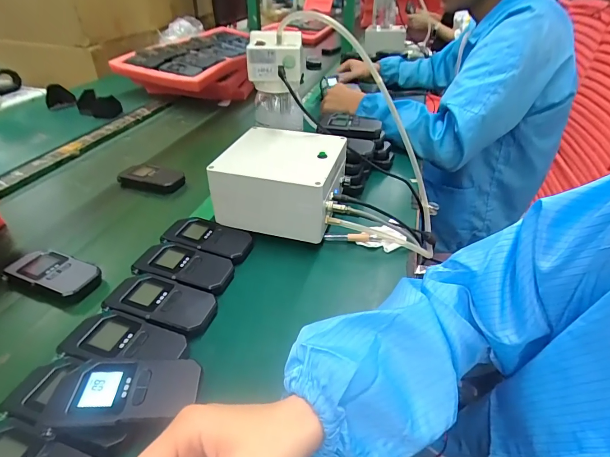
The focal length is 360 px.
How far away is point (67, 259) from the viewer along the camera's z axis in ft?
1.509

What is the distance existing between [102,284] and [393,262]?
379mm

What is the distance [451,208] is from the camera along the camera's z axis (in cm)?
85.8

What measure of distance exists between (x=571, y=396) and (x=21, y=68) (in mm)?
1541

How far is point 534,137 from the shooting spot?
0.739 metres

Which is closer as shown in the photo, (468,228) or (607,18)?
(468,228)

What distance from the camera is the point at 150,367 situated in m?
0.316

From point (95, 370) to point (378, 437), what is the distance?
0.800 feet

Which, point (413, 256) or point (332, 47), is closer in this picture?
point (413, 256)

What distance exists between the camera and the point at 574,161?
147.7cm

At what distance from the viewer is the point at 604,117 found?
127.4 centimetres

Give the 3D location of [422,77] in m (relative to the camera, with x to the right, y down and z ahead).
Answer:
(0.340, -0.437, 1.037)

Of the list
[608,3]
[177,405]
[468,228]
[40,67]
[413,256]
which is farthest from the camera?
[608,3]

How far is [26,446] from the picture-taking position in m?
0.279

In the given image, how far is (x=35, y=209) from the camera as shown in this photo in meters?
0.588

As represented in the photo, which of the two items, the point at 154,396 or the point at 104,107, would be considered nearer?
the point at 154,396

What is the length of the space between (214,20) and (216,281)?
5.285ft

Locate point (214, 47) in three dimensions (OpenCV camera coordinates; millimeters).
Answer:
(-286, -572, 1127)

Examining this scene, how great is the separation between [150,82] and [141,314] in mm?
775

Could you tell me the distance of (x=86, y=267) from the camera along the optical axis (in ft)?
1.470

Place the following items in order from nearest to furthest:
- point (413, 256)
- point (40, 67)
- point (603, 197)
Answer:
point (603, 197), point (413, 256), point (40, 67)

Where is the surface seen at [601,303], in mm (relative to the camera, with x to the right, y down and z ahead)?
(194, 50, 235)

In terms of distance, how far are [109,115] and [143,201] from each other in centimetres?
39.1
